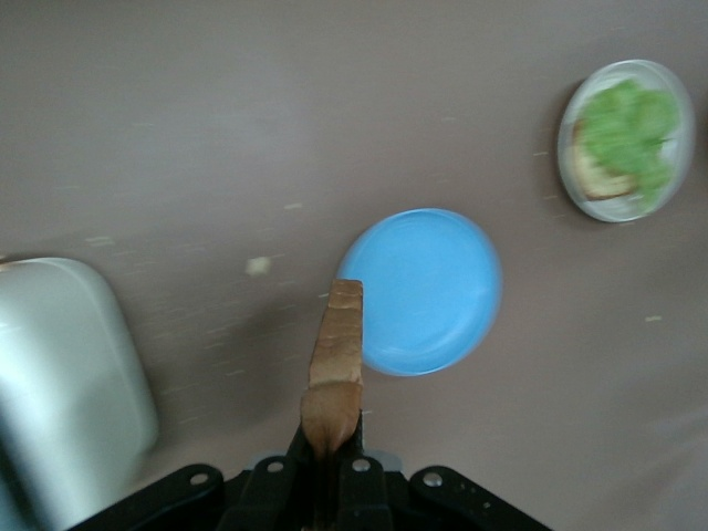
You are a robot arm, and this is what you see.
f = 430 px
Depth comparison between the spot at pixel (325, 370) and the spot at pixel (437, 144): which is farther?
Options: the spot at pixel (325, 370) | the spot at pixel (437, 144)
the spot at pixel (437, 144)
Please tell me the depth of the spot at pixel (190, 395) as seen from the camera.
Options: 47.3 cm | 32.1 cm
47.3 cm
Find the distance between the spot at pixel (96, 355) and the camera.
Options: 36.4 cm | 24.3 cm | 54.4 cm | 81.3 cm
36.4 cm
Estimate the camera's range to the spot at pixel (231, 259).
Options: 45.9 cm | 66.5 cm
45.9 cm
